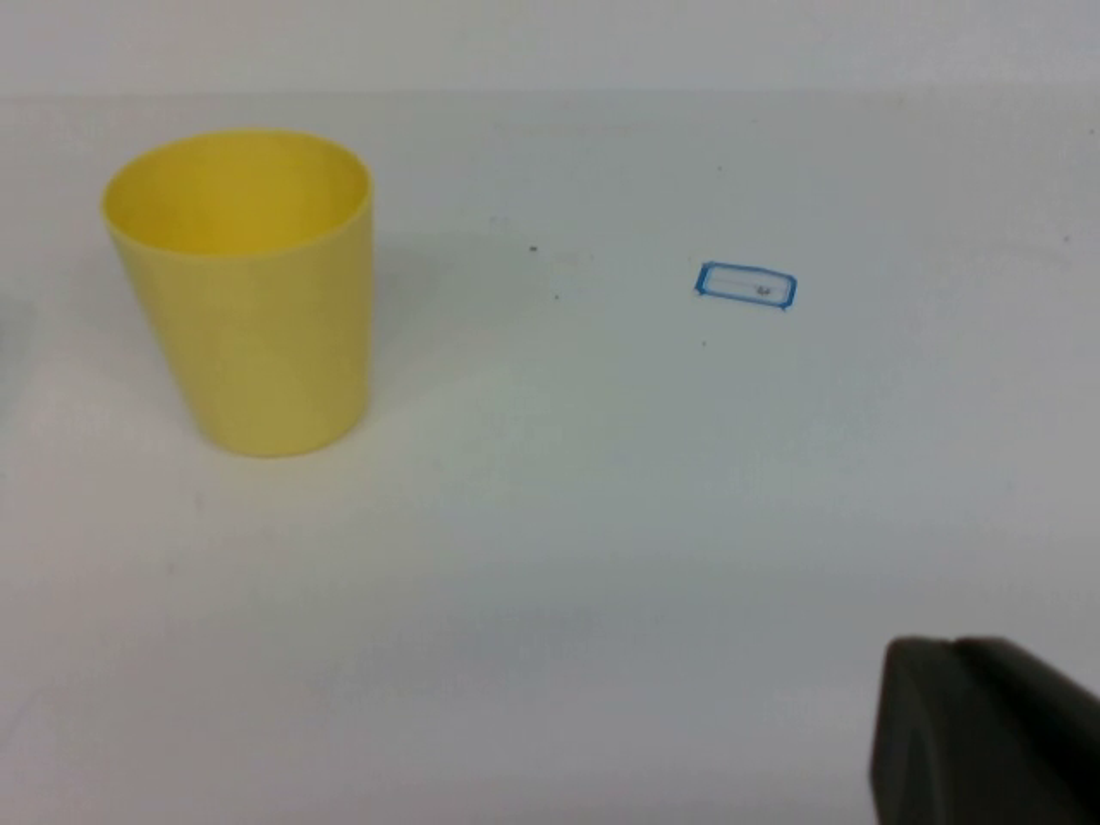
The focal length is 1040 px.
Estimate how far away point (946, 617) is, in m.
0.295
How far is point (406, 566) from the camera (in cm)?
30.5
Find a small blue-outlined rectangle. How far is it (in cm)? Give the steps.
Position in the image: (753, 284)
Opposite edges: (699, 275), (794, 292)
Size in the image = sqrt((794 - 699)^2 + (292 - 275)^2) = 97 px
Actual size: about 3.8 cm
Depth = focal length * actual size / size in the image = 1040 * 3.8 / 97 = 40.7 cm
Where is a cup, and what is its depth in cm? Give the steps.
Position in the image: (238, 227)
Opposite edges: (237, 131), (237, 452)
Size in the image = 452 - 131 = 321 px
Actual size: about 10.6 cm
Depth = focal length * actual size / size in the image = 1040 * 10.6 / 321 = 34.3 cm
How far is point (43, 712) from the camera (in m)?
0.268
